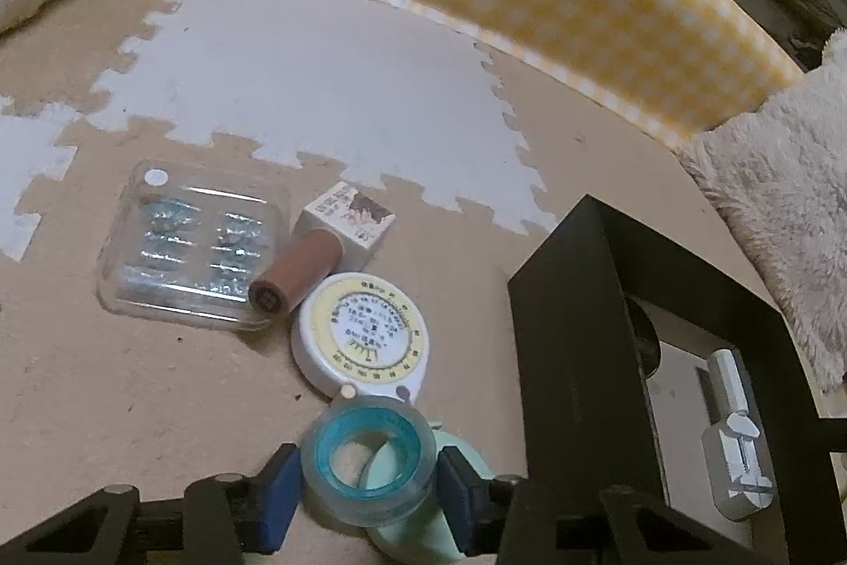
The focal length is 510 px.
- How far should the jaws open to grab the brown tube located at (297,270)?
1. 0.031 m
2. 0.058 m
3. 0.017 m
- 3
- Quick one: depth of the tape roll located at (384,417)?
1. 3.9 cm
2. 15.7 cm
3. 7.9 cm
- 2
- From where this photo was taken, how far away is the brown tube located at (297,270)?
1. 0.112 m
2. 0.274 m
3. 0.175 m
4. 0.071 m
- 3
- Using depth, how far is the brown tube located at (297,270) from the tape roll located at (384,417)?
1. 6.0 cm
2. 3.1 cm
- 1
